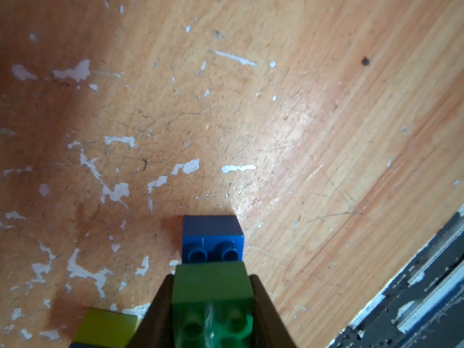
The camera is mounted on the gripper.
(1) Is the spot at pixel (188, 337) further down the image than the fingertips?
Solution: yes
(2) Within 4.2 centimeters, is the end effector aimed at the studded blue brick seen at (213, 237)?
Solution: yes
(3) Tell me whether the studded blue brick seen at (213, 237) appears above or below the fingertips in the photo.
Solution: above
